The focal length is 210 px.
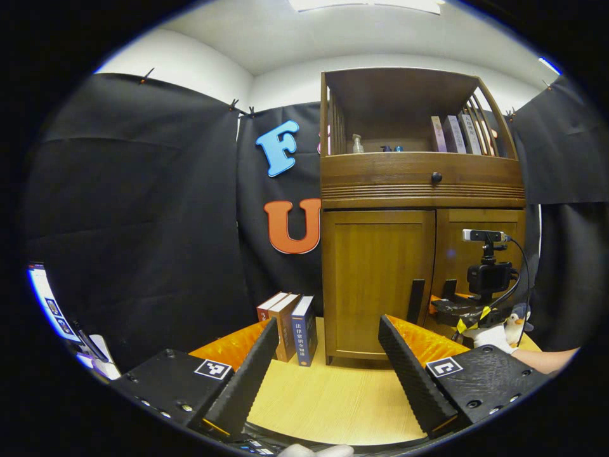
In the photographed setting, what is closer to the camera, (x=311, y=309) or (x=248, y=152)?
(x=311, y=309)

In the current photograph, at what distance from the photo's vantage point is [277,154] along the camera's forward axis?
986 mm

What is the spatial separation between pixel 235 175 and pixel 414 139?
2.832 feet

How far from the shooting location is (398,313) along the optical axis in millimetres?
426

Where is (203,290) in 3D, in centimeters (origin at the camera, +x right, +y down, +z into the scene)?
(-45.3, 30.3, 78.5)

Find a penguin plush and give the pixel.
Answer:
(515,318)

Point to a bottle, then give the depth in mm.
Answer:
[358, 143], 717 mm

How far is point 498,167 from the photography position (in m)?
0.298

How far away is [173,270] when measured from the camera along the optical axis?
68.1 cm

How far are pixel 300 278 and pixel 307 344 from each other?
0.491 m

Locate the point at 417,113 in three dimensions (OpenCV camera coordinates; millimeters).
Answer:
(447, -550, 619)

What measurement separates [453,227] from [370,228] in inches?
7.78

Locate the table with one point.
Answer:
[334, 400]

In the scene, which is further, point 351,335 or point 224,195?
point 224,195

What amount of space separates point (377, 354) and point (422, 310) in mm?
216

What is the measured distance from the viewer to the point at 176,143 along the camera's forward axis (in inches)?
26.96

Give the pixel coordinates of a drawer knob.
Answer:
(436, 178)

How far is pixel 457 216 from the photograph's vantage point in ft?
1.175

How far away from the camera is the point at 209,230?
844 millimetres

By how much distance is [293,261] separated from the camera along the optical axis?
100.0 cm

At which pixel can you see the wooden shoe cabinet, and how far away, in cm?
(372, 190), 42.6 cm

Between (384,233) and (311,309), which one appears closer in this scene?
(384,233)
